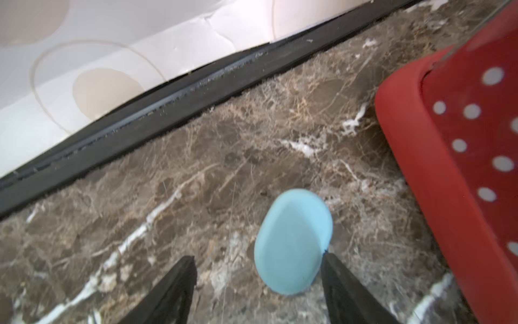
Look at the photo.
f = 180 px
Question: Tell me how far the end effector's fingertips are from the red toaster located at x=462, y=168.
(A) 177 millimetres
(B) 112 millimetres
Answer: B

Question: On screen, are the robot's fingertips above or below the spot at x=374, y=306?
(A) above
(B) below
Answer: A

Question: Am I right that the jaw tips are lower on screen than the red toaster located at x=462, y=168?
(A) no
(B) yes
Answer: B

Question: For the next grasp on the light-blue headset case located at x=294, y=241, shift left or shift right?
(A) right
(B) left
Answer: A

